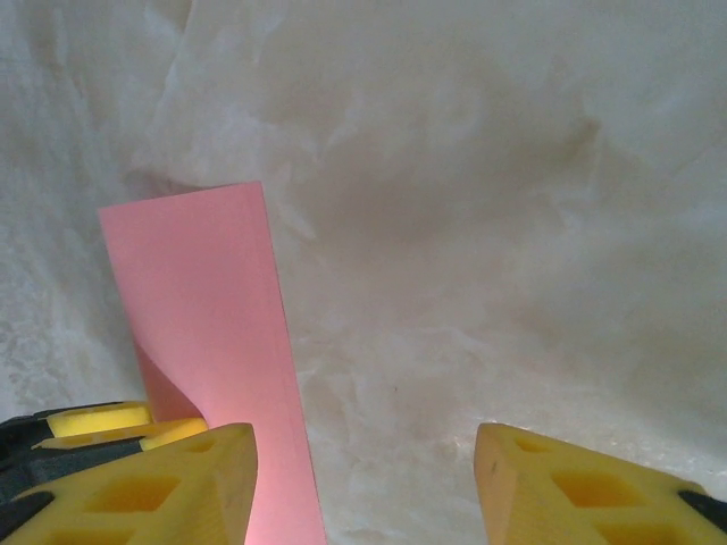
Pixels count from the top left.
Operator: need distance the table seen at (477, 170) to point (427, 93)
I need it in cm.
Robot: ~2.3 cm.
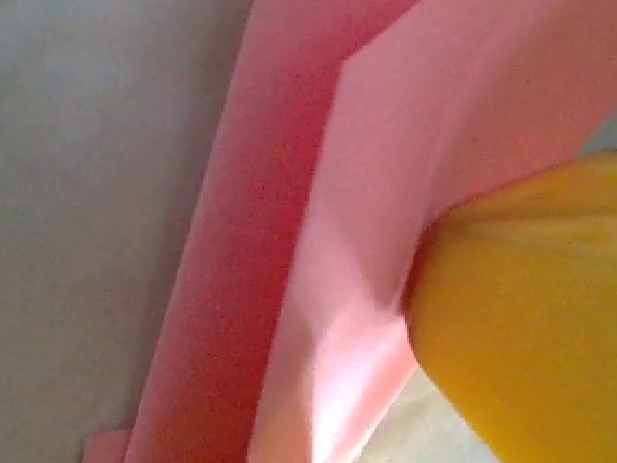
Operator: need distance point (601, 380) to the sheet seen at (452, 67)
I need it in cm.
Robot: ~3.5 cm.
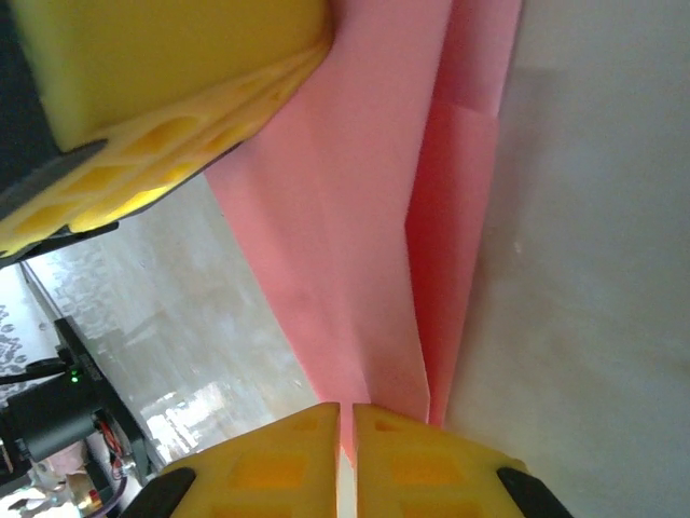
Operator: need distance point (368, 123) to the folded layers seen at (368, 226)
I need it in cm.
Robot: ~1.7 cm.
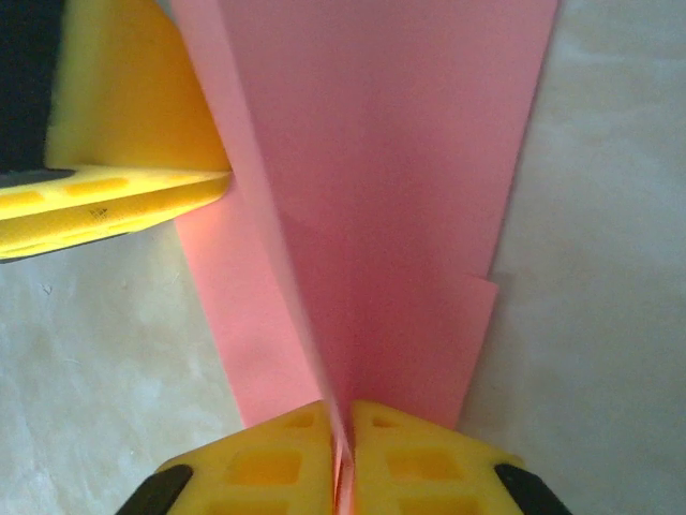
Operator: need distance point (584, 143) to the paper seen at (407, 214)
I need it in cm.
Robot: ~3.6 cm.
